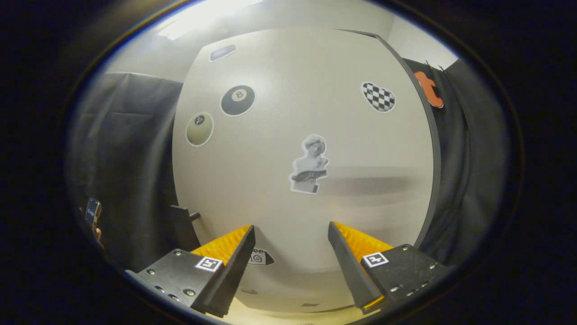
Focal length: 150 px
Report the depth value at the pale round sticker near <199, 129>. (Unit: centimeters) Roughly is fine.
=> 16 cm
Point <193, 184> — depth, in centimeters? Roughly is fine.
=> 16 cm
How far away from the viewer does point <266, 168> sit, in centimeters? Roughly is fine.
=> 15 cm
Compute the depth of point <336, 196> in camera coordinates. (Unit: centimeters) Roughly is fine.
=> 15 cm
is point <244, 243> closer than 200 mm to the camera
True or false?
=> True
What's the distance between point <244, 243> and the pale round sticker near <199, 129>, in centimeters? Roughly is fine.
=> 16 cm
